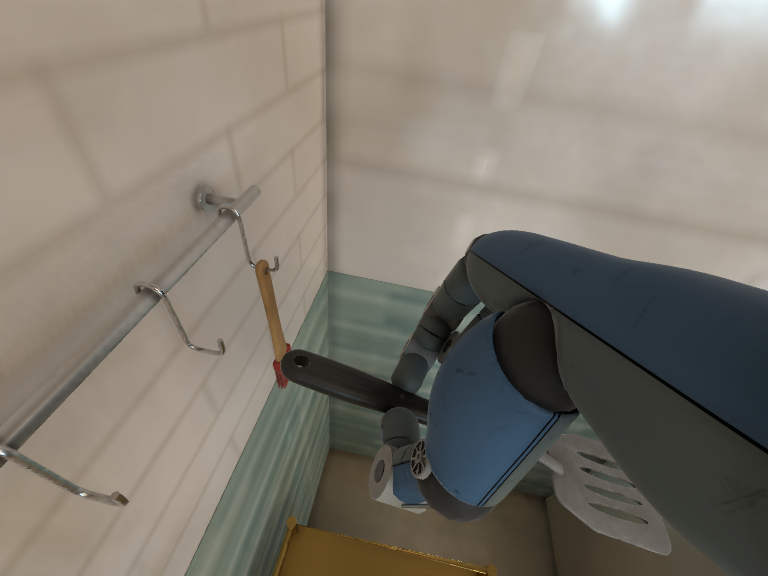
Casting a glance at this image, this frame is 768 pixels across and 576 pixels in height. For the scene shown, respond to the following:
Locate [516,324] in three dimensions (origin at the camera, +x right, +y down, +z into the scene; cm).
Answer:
(4.4, 1.2, 11.1)

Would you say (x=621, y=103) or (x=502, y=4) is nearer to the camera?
(x=502, y=4)

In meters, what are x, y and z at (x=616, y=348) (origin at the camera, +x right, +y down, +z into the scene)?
(0.056, 0.014, 0.079)

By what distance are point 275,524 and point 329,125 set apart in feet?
3.139

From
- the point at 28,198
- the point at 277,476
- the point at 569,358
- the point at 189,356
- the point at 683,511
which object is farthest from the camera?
the point at 277,476

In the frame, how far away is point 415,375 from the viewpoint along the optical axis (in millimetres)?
246

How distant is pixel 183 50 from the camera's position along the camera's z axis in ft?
0.816

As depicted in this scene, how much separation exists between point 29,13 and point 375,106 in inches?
19.18

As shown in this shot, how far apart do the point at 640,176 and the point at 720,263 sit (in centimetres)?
27.9

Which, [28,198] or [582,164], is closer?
[28,198]

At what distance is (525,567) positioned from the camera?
1425 mm

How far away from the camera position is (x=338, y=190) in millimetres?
700

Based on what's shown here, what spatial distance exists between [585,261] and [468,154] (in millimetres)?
557

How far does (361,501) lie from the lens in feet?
5.030

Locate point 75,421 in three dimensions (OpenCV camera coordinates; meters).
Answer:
(-0.207, 0.089, 0.222)

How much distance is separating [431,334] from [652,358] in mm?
184

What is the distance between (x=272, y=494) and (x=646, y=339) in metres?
0.886

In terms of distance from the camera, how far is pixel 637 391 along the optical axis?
0.235 ft

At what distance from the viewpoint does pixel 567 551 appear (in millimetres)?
1387

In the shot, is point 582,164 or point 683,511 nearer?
point 683,511

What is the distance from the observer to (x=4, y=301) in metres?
0.168

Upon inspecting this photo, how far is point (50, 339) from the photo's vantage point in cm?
19.4

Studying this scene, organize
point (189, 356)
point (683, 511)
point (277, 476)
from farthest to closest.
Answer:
1. point (277, 476)
2. point (189, 356)
3. point (683, 511)
